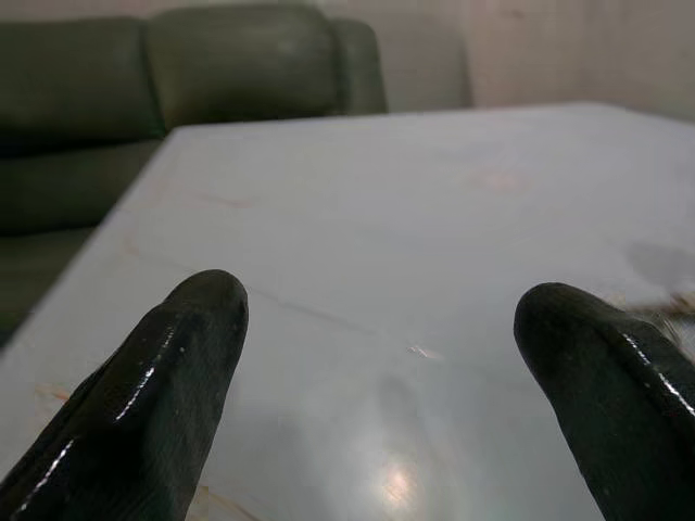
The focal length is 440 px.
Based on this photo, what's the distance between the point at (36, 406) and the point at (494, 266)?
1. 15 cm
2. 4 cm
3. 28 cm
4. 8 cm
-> 3
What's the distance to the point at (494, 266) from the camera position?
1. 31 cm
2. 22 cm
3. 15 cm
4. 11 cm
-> 1
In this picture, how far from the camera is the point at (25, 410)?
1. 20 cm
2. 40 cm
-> 1
